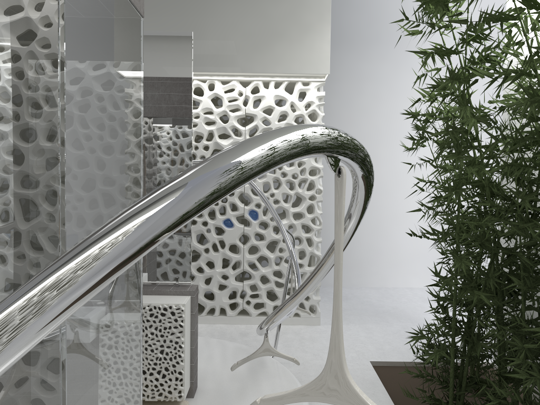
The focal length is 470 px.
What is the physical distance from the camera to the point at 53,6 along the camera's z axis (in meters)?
1.25

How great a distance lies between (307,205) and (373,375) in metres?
2.24

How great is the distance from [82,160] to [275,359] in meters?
3.53

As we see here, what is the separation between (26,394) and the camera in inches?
51.1

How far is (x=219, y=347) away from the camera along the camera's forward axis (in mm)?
4767

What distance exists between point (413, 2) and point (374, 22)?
76 centimetres

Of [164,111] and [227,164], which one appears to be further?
[164,111]

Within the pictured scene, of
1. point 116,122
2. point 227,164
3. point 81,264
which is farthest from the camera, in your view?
point 116,122

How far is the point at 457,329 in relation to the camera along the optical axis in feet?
10.6

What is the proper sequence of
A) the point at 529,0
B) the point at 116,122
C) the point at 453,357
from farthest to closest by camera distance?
the point at 453,357 > the point at 529,0 > the point at 116,122

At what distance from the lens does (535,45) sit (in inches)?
164

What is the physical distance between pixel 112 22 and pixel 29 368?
1.14 metres

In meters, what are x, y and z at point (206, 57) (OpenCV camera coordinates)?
(-0.74, -1.70, 5.47)

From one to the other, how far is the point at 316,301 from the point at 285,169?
1.75 meters

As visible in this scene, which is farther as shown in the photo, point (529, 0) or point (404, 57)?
point (404, 57)

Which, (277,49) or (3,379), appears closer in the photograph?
(3,379)

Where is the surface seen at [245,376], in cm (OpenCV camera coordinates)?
(-21, 151, 406)

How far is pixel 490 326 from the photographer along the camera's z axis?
2.91 metres

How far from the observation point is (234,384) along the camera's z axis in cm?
390

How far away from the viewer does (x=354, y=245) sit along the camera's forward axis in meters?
8.26

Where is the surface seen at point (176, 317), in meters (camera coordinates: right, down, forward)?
(-0.67, 0.82, 3.34)

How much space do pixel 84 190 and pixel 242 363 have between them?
1671mm

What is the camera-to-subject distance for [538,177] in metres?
3.02
